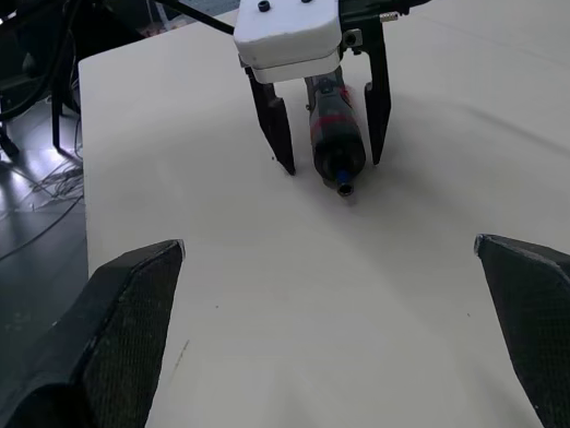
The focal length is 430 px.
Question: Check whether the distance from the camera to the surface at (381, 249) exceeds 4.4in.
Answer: yes

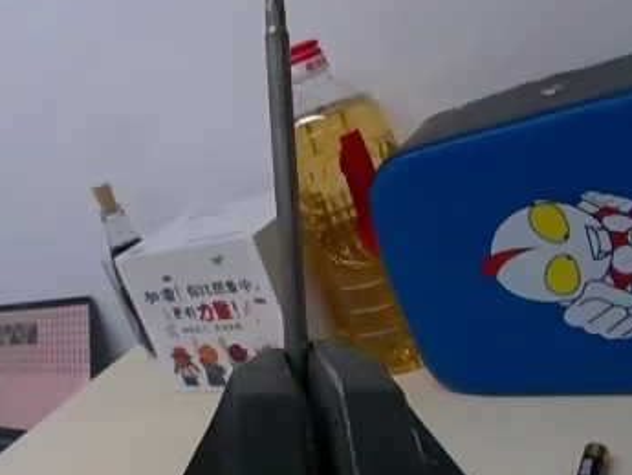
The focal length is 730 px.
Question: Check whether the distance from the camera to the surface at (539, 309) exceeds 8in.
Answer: yes

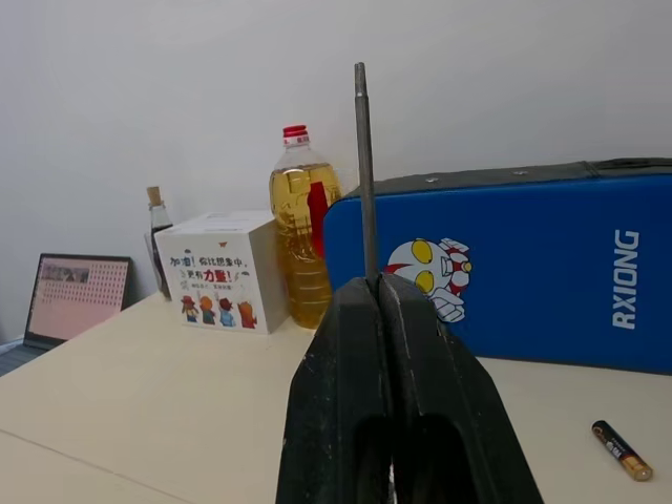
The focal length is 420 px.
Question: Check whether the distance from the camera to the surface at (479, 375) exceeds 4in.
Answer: no

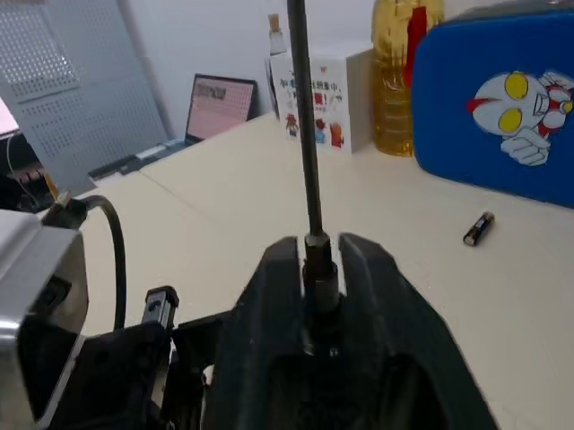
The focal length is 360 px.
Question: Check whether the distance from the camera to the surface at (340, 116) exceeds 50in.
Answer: no

